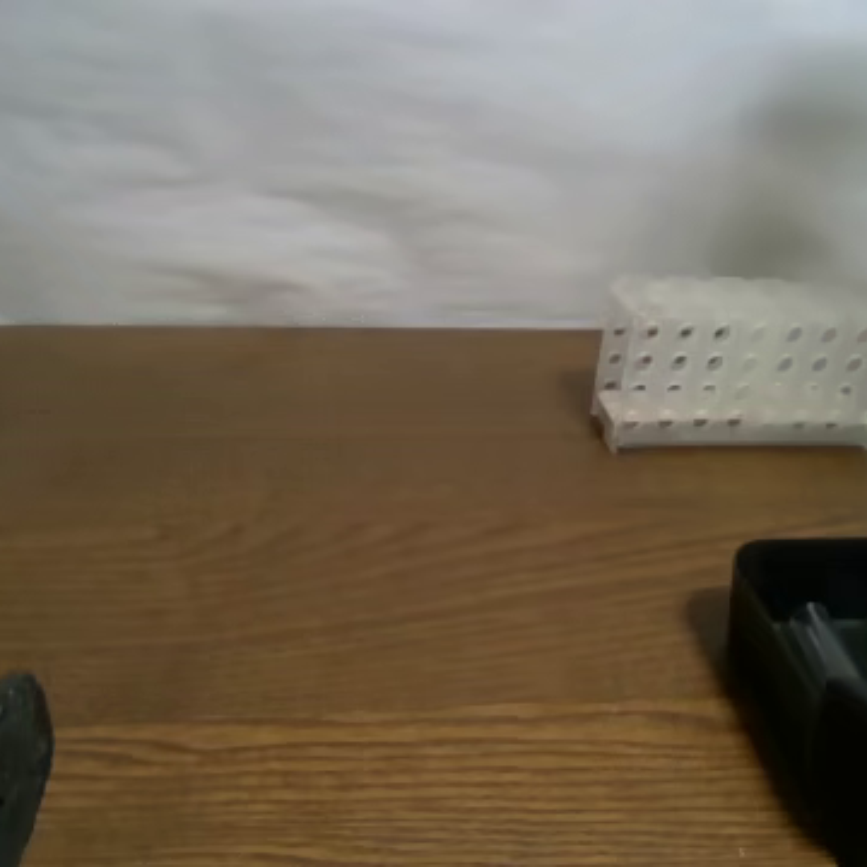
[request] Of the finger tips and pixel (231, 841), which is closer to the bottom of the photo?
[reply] Pixel (231, 841)
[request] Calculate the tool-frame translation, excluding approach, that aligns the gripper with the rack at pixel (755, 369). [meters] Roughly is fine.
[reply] 0.17 meters right; 0.10 meters down
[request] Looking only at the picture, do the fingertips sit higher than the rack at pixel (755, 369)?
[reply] No
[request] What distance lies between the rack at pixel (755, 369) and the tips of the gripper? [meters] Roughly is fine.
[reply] About 0.43 meters
